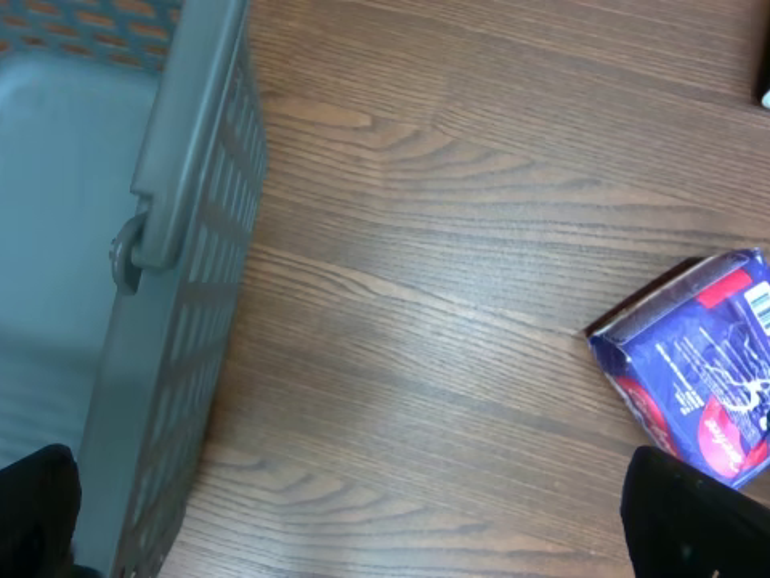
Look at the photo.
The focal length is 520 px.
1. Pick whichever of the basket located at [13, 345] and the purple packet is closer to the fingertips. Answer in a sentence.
Of the basket and the purple packet, the one closer to the gripper's fingertips is the purple packet.
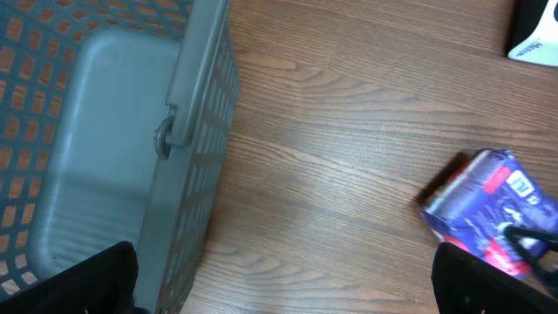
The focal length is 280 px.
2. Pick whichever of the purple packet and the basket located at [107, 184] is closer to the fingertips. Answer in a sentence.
Of the purple packet and the basket, the one closer to the gripper's fingertips is the purple packet.
